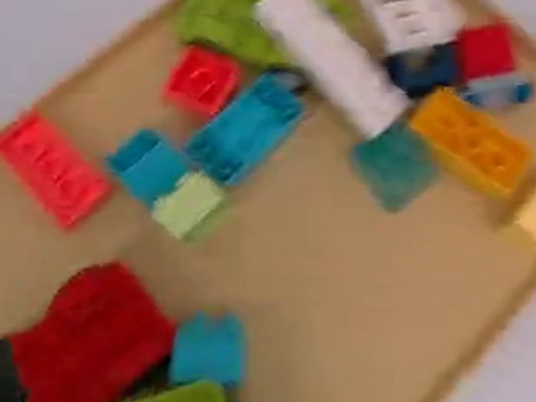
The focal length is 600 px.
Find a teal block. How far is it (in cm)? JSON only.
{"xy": [394, 164], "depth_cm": 33.0}
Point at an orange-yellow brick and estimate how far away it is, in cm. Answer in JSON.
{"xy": [466, 138], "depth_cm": 32.5}
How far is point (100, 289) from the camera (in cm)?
28.6
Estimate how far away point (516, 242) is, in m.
0.328
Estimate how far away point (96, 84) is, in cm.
35.1
